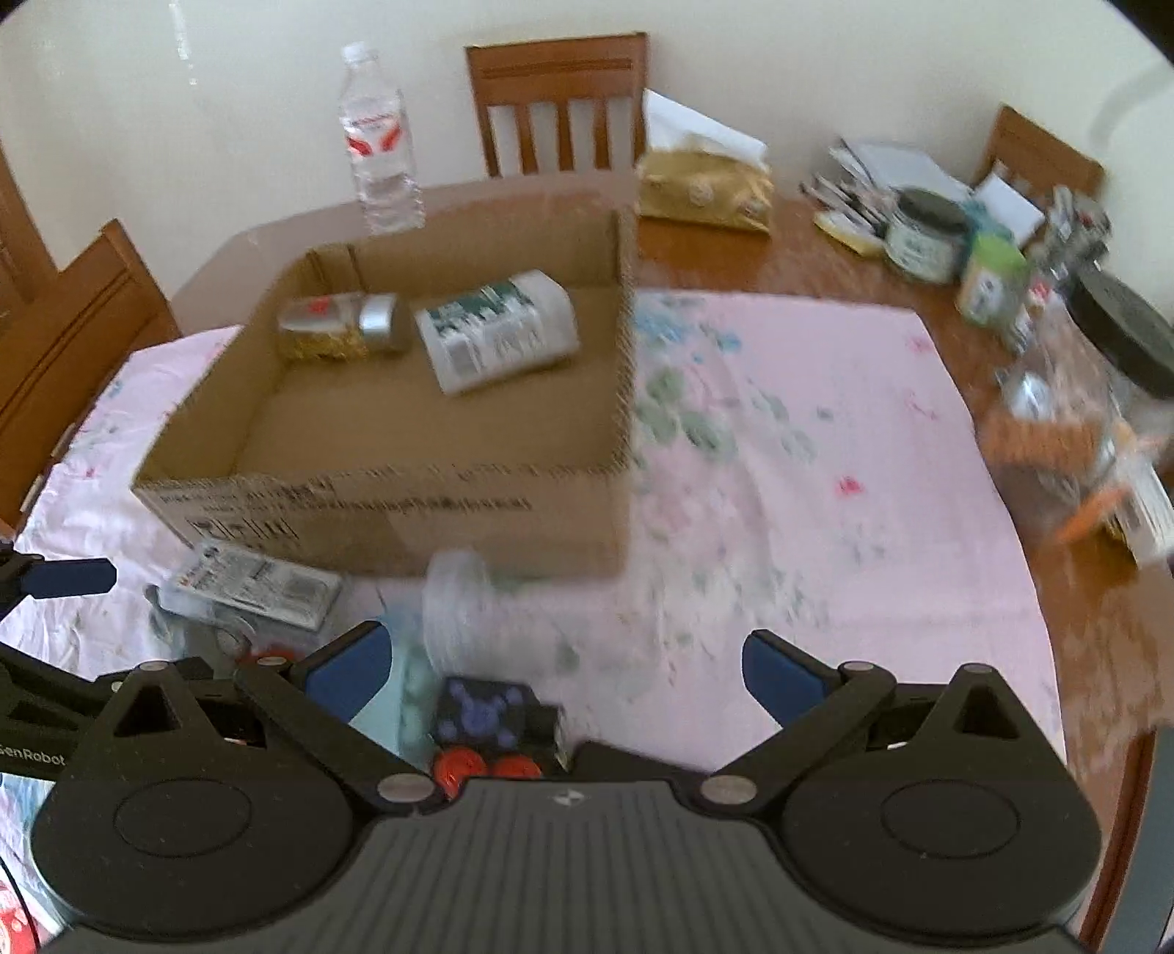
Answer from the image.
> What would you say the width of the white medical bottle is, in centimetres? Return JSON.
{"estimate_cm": 8.4}
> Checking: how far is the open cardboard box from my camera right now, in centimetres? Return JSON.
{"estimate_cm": 21.3}
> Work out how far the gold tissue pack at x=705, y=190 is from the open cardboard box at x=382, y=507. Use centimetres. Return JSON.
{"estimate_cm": 42.0}
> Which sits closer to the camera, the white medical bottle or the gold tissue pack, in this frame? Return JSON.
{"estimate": "white medical bottle"}
